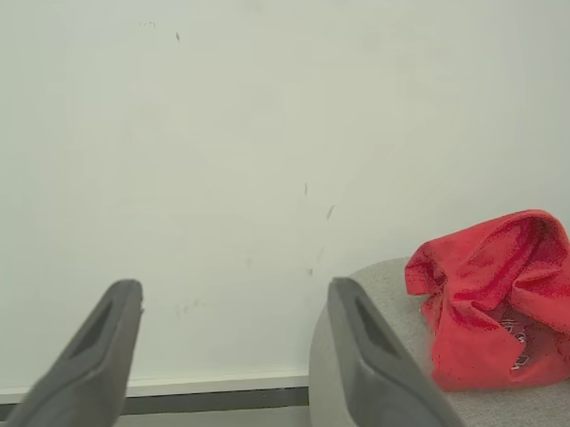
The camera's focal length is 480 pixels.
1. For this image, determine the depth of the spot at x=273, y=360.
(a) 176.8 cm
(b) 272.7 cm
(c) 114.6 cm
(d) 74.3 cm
(d) 74.3 cm
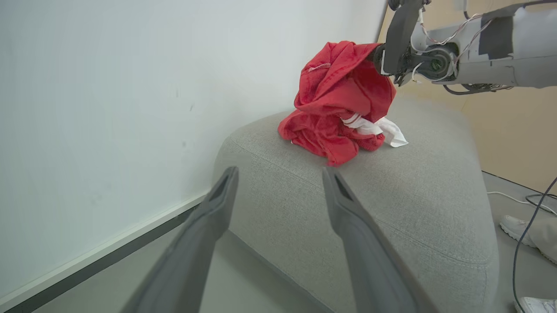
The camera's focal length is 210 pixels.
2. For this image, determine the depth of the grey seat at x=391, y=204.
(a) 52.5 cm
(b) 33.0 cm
(b) 33.0 cm
